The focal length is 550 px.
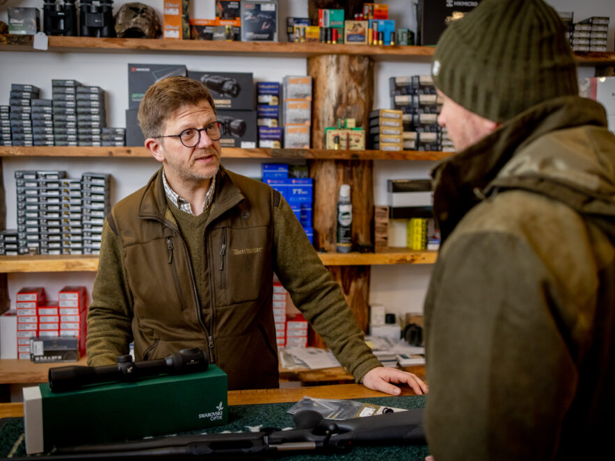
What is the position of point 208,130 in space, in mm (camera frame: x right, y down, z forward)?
(-344, -348, 1929)

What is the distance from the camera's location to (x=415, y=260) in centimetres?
316

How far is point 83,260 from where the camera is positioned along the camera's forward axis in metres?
2.91

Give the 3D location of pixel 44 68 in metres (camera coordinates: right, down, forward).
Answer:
(-1.48, -0.91, 3.15)

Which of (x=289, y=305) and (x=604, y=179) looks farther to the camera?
(x=289, y=305)

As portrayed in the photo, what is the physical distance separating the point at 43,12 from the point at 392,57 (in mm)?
1947

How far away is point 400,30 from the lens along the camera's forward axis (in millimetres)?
3161

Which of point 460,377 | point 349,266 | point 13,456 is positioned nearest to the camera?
point 460,377

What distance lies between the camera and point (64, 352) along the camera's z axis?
9.79ft

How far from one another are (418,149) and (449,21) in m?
0.73

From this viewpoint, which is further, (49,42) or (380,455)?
(49,42)

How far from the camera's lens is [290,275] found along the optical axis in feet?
6.46

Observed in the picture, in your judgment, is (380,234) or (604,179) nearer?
(604,179)

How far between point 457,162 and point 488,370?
32 centimetres

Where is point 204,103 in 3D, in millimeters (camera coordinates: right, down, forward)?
(-364, -450, 1972)

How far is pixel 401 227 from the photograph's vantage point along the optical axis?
3.46 metres

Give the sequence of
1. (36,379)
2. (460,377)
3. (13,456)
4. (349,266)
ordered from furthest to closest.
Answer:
1. (349,266)
2. (36,379)
3. (13,456)
4. (460,377)

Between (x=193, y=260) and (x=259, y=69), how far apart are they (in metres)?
1.77

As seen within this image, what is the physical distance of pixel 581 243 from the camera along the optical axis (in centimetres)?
69

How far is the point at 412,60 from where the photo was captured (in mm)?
3374

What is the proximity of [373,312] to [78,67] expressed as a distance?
7.37 ft

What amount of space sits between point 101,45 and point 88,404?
7.44ft

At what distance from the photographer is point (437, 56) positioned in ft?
3.01
